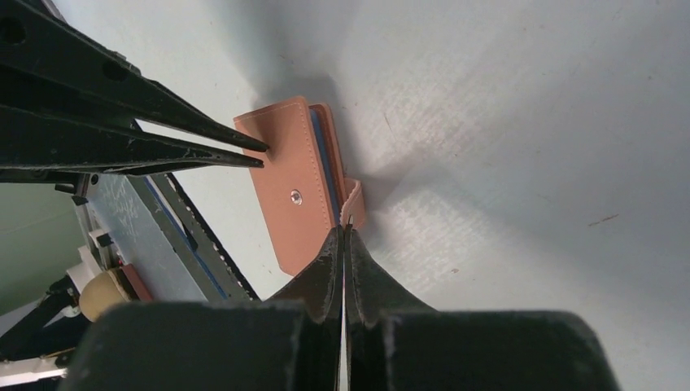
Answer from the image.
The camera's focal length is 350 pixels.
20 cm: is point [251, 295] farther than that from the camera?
Yes

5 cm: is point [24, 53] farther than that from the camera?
Yes

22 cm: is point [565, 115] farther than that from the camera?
No

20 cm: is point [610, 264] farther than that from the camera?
No

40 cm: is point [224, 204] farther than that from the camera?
No

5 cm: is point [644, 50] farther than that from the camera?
Yes

